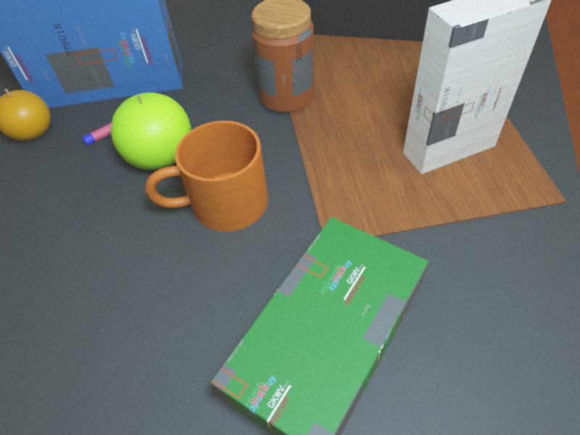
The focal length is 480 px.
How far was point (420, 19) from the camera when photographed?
63.5cm

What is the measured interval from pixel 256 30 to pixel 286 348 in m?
0.34

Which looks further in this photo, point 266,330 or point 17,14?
point 17,14

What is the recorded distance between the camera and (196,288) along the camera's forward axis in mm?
441

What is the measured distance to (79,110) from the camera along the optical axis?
61.3 centimetres

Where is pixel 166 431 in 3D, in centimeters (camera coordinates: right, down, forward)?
(-9.5, 16.4, 36.5)

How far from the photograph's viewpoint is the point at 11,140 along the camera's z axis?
58.5cm

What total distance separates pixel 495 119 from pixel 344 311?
26.8 centimetres

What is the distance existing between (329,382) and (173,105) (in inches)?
12.73

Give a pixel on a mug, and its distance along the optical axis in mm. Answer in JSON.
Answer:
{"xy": [217, 160], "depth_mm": 506}

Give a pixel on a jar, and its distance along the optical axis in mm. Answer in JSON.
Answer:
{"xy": [283, 54], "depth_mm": 513}

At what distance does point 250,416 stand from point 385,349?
4.61 inches

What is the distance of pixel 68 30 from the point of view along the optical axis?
0.54m

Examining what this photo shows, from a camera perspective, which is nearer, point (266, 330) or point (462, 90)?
point (266, 330)

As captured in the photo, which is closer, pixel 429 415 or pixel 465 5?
pixel 429 415

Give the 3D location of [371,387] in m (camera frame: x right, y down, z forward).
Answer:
(0.064, 0.134, 0.377)

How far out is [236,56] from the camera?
2.187 ft

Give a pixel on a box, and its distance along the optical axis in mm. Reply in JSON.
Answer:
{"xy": [468, 77], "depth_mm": 425}

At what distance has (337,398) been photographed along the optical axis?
1.100 ft

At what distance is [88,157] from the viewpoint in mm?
558
